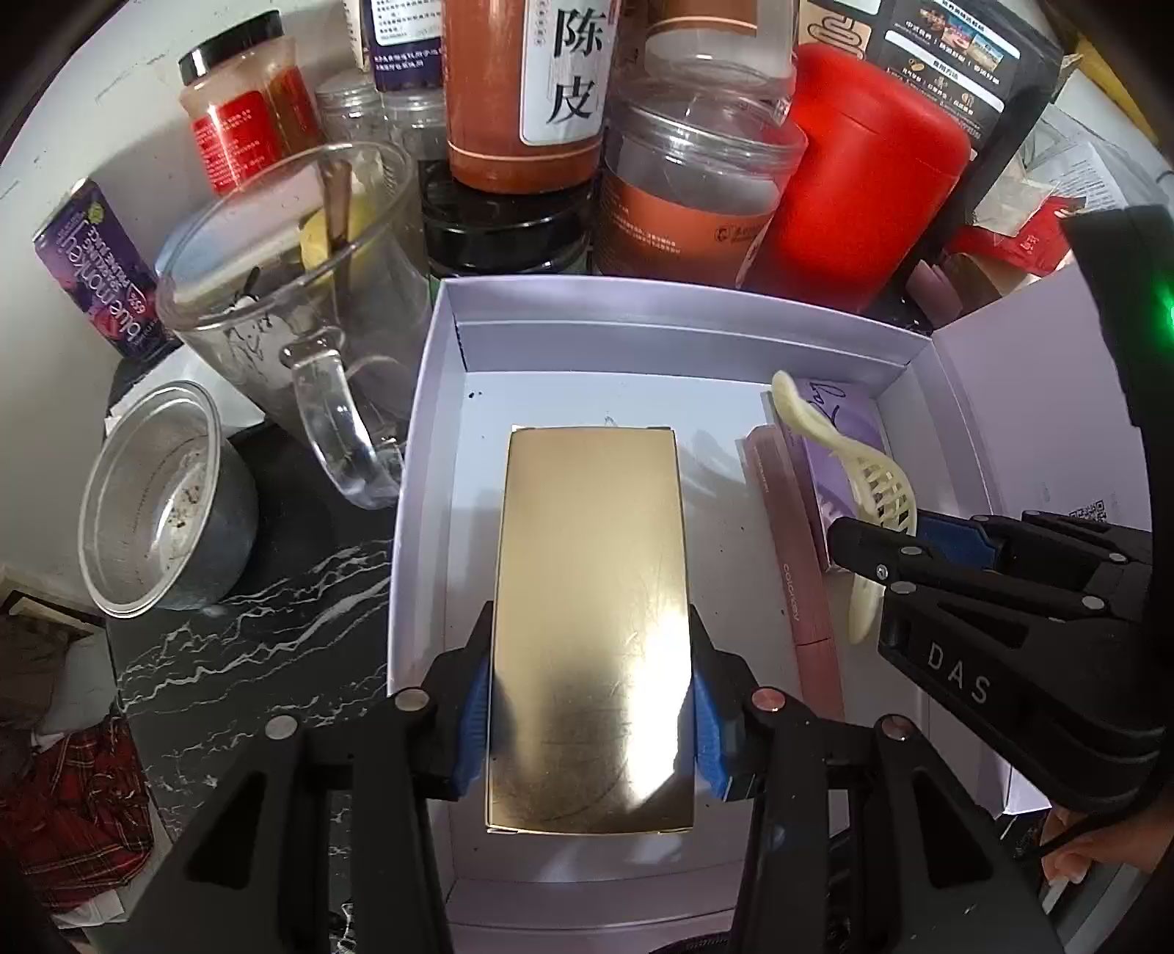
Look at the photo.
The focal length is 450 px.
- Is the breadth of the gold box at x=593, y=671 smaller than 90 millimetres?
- yes
